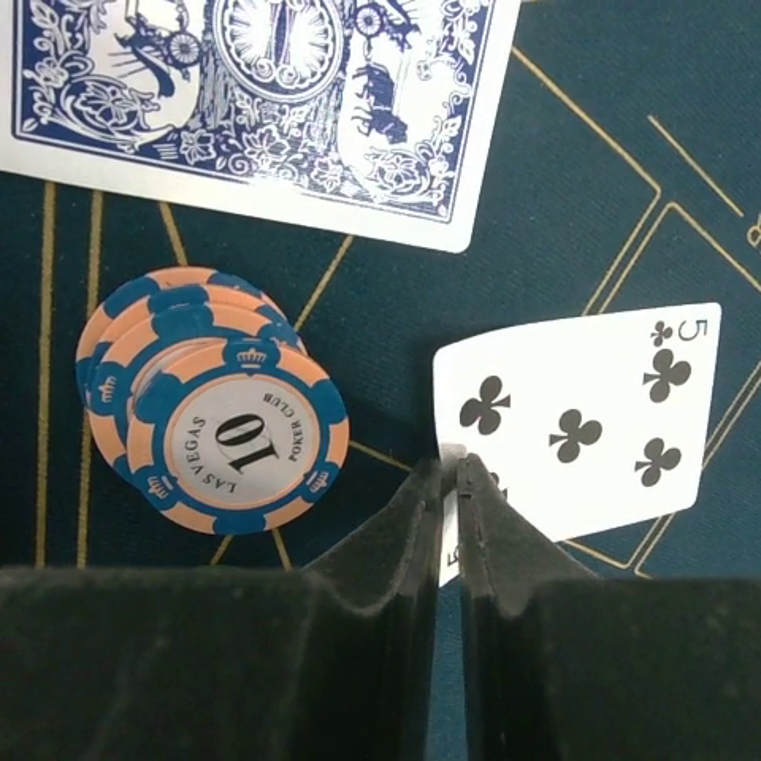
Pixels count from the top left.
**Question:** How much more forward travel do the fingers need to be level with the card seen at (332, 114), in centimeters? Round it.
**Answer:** roughly 3 cm

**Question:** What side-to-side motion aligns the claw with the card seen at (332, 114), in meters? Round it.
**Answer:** 0.02 m to the left

